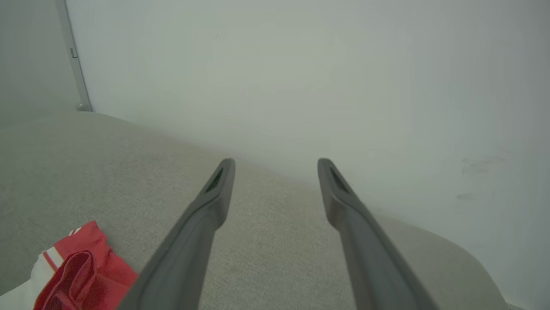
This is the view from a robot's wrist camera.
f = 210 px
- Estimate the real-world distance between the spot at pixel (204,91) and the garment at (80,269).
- roughly 57.9 centimetres
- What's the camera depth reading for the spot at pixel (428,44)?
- roughly 43.1 centimetres
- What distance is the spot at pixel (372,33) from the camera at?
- roughly 45.8 centimetres
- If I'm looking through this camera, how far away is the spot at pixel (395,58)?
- roughly 46.2 centimetres
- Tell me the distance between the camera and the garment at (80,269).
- roughly 18.8 centimetres
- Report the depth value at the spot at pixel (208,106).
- roughly 69.5 centimetres
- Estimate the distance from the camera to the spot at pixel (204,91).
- roughly 67.8 centimetres
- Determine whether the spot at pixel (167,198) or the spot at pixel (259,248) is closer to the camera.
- the spot at pixel (259,248)
